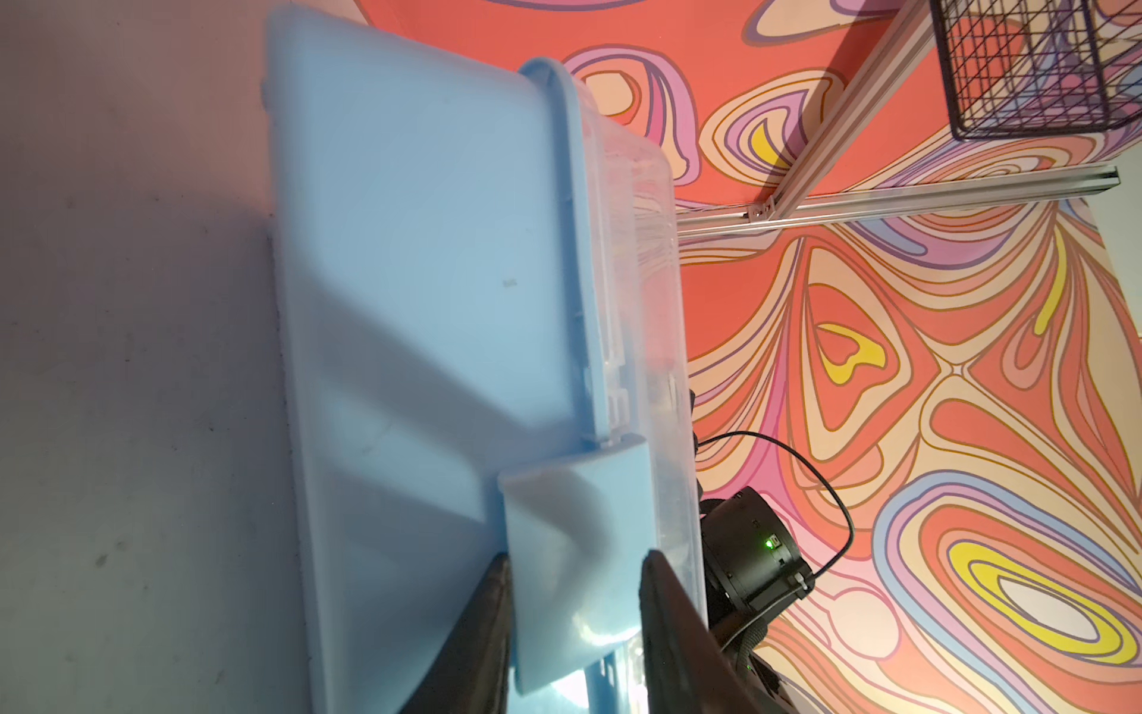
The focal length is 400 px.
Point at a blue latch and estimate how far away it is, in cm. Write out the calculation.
Pixel: (568, 525)
Endpoints: (573, 457), (592, 662)
Size in the image = √((592 - 573)² + (662 - 457)²) = 206 px
True size ≈ 4.8 cm
Distance from the camera = focal length · true size / size in the image = 400 · 4.8 / 206 = 9.3 cm
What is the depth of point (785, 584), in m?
0.280
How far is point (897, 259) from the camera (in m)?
0.646
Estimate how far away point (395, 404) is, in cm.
8.5
